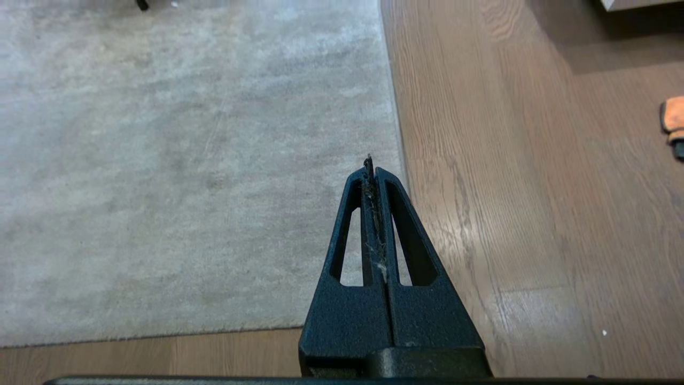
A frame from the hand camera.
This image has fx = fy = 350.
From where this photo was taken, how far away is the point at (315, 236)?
0.728 m.

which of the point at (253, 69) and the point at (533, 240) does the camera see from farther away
The point at (253, 69).

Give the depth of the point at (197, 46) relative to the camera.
1.009 m.

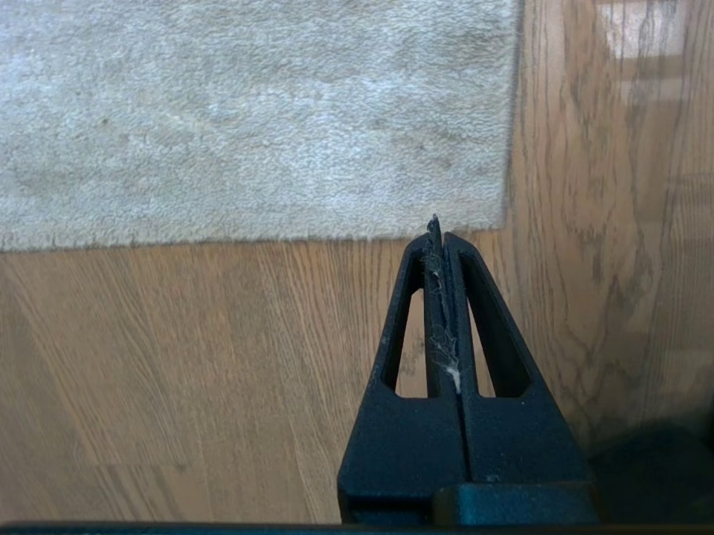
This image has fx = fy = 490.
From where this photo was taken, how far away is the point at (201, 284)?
0.491 m.

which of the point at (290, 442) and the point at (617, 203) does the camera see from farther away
The point at (290, 442).

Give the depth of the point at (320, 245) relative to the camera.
0.458 m.

